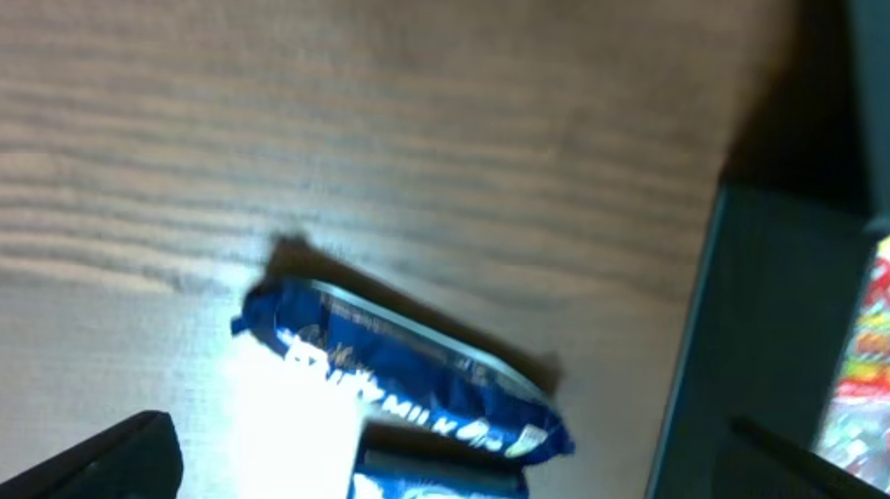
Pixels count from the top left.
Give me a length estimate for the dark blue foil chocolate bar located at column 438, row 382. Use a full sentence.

Physically, the dark blue foil chocolate bar located at column 438, row 382 is about 14.3 cm in length.

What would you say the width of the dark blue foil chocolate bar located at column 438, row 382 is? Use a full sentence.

To fit around the dark blue foil chocolate bar located at column 438, row 382, the fingers should spread 3.7 cm.

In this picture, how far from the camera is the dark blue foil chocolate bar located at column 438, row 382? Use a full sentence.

The dark blue foil chocolate bar located at column 438, row 382 appears at a camera distance of 22.6 cm.

